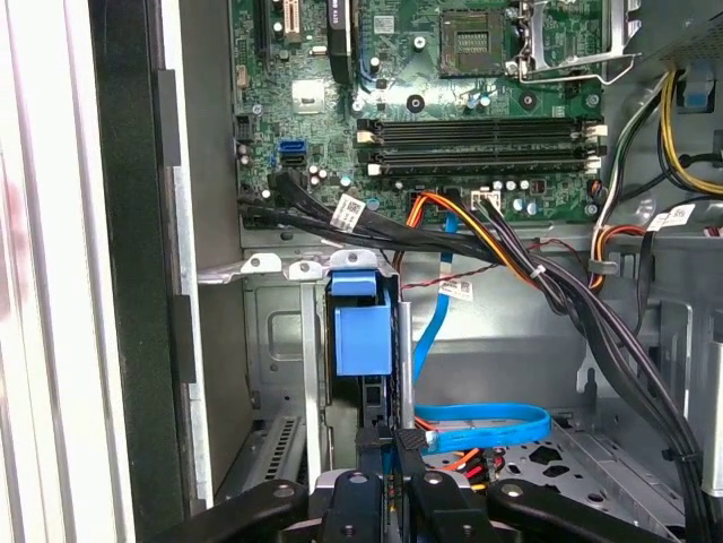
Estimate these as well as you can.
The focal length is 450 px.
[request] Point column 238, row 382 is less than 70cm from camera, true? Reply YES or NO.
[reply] YES
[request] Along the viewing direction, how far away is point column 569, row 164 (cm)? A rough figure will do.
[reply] roughly 29cm
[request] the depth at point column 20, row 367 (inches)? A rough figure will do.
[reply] roughly 13in
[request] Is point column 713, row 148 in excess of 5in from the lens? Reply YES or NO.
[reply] YES
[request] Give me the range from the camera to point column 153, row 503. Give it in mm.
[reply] roughly 158mm
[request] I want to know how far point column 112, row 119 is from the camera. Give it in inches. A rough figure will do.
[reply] roughly 6in
